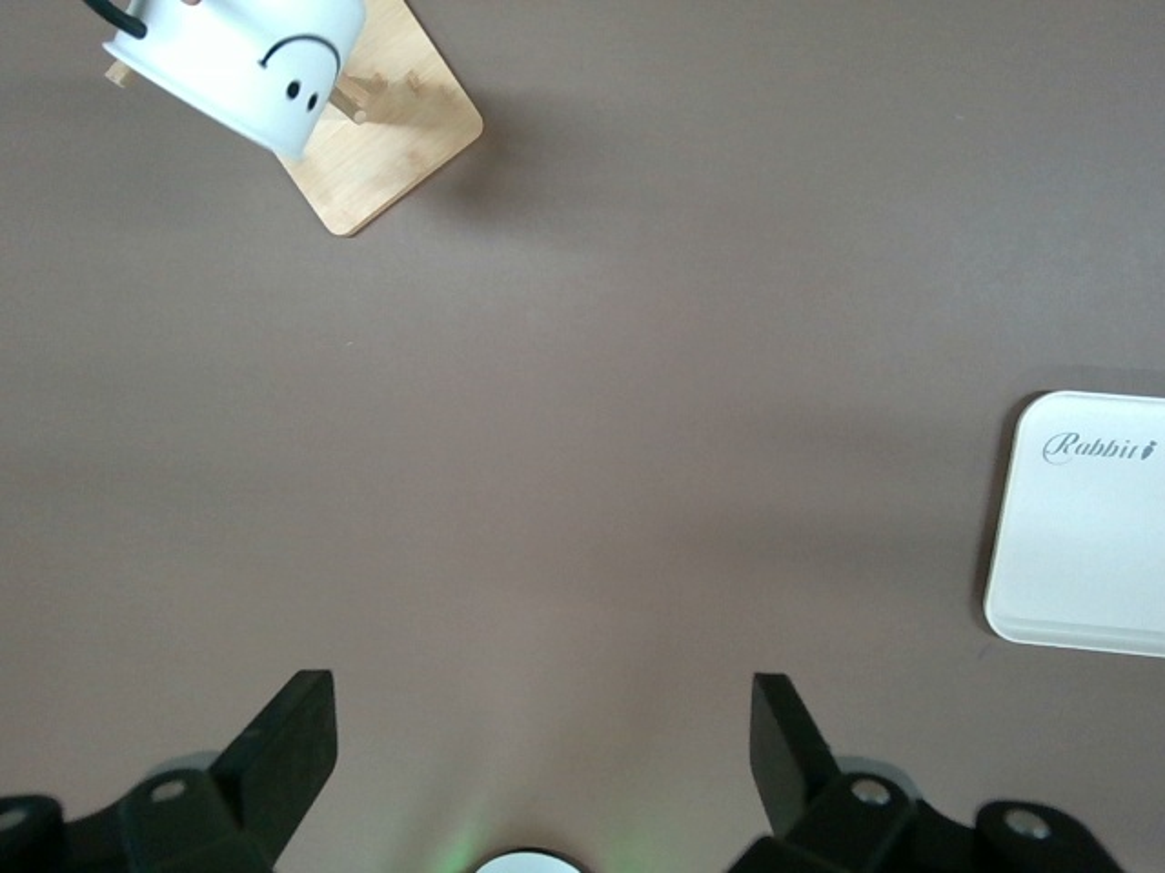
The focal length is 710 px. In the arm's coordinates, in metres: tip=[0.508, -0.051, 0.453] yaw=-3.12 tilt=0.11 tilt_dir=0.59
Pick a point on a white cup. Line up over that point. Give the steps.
White cup: at (257, 64)
Where the gripper would land: (623, 439)
Error right in the picture ~ -0.151 m
Error up in the picture ~ 0.212 m
Picture right, in the arm's axes = (cos(yaw), sin(yaw)) = (cos(-3.12), sin(-3.12)) = (-1.000, -0.022)
Picture up, in the arm's axes = (-sin(yaw), cos(yaw)) = (0.022, -1.000)
Move = error right * picture right + error up * picture up = -0.151 * (-1.000, -0.022) + 0.212 * (0.022, -1.000) = (0.156, -0.209) m
Target = tip + move = (0.508, -0.051) + (0.156, -0.209) = (0.664, -0.260) m
Length of the move = sqrt(0.156**2 + (-0.209)**2) = 0.261 m
Lined up before the move (within 0.02 m)? 0.261 >= 0.02, so no
